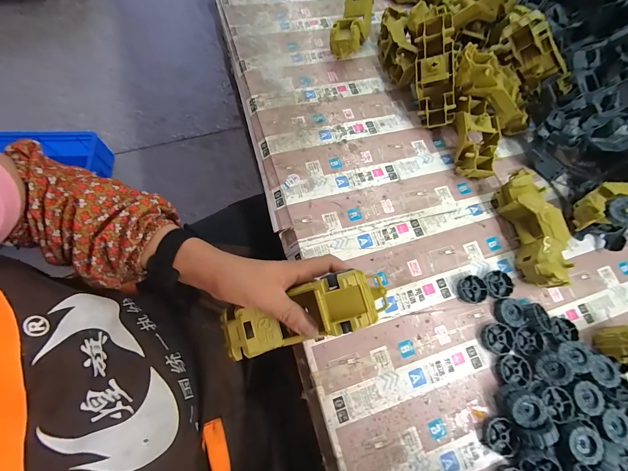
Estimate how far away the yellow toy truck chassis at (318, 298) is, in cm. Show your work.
Edges: (225, 339), (386, 289)
True size ≈ 16.7 cm
Apparent size = sqrt((386 - 225)^2 + (339 - 289)^2) = 169 px
Focal length ≈ 280 px
Distance from the camera = focal length * true size / apparent size = 280 * 16.7 / 169 = 27.7 cm
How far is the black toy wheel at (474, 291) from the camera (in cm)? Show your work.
Edges: (456, 289), (487, 289)
True size ≈ 4.4 cm
Apparent size = 487 - 456 = 31 px
Distance from the camera = focal length * true size / apparent size = 280 * 4.4 / 31 = 39.7 cm
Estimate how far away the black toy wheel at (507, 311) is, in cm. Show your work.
Edges: (493, 313), (523, 313)
True size ≈ 4.2 cm
Apparent size = 523 - 493 = 30 px
Distance from the camera = focal length * true size / apparent size = 280 * 4.2 / 30 = 39.2 cm
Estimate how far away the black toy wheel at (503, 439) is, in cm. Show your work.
Edges: (501, 416), (501, 456)
True size ≈ 4.8 cm
Apparent size = 456 - 416 = 40 px
Distance from the camera = focal length * true size / apparent size = 280 * 4.8 / 40 = 33.6 cm
